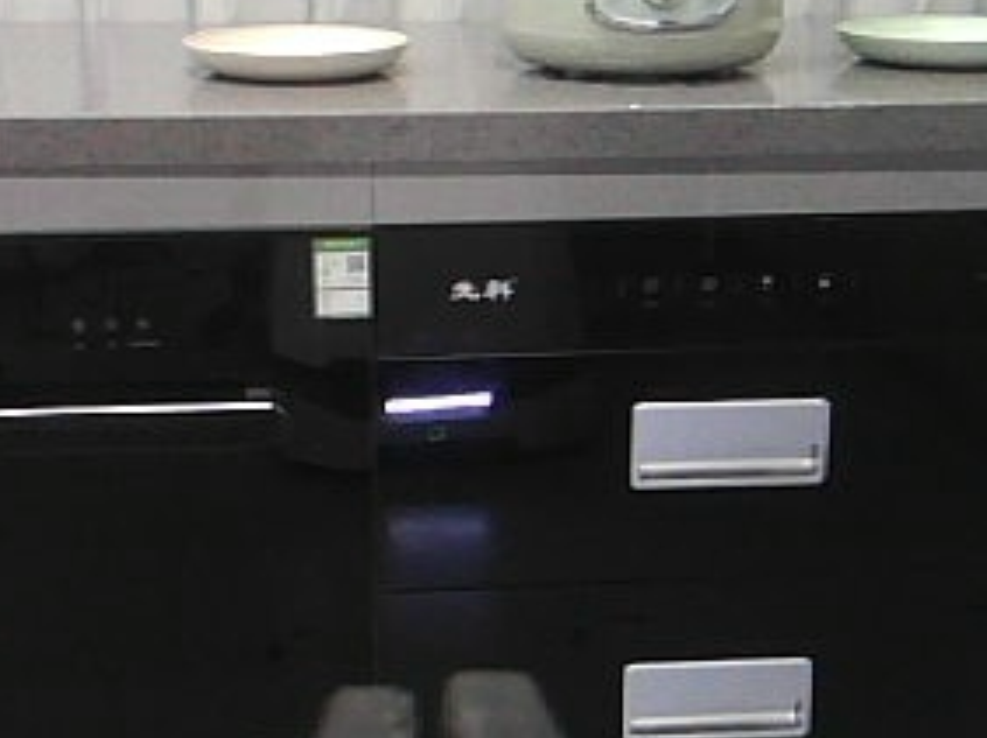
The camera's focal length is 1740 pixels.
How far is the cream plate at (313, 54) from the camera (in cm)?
143.3
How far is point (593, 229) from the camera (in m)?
1.344
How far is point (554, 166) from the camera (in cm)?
132.2
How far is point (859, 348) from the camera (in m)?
1.395
